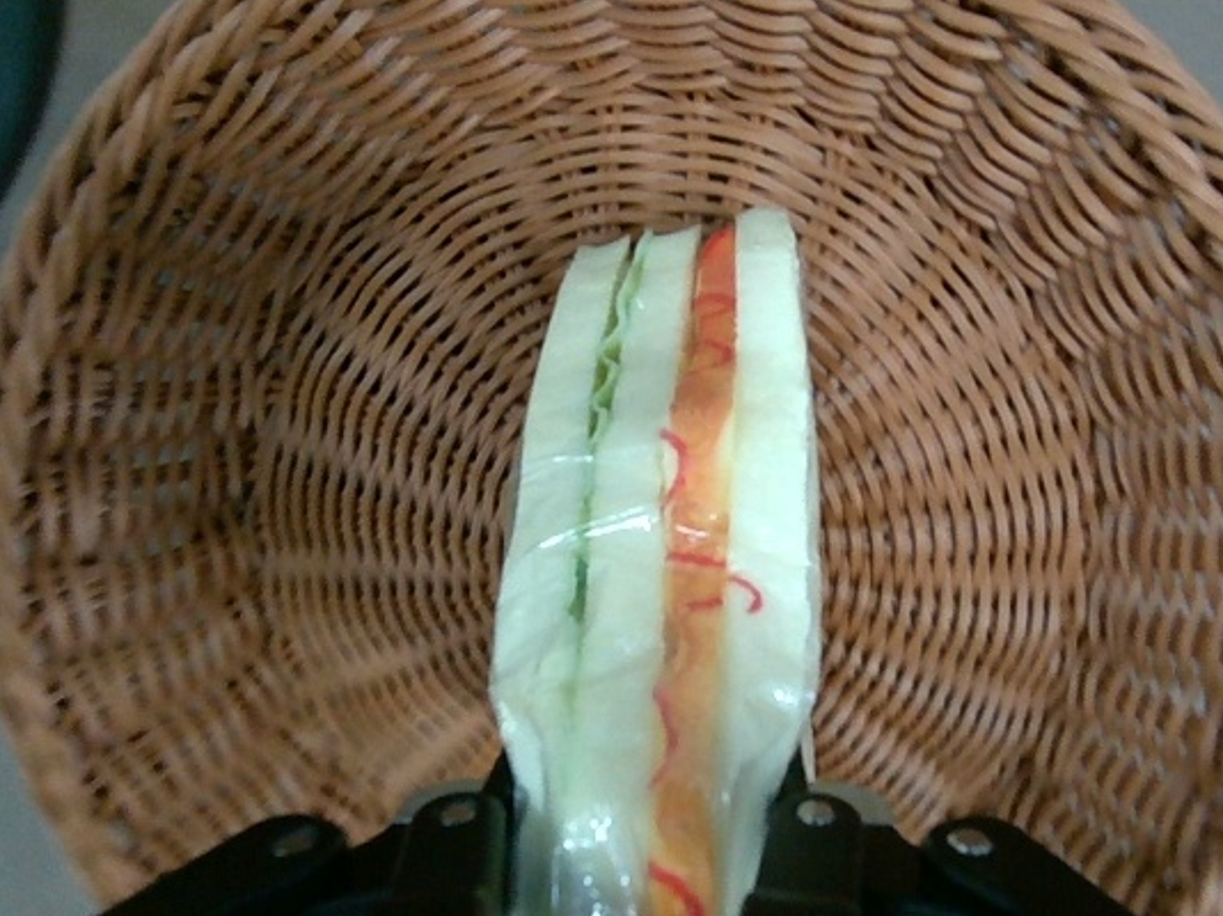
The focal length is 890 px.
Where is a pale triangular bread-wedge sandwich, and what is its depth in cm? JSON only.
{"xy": [660, 607], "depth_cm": 13.1}
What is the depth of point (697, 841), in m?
0.12
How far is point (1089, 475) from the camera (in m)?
0.21
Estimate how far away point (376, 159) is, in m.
0.20
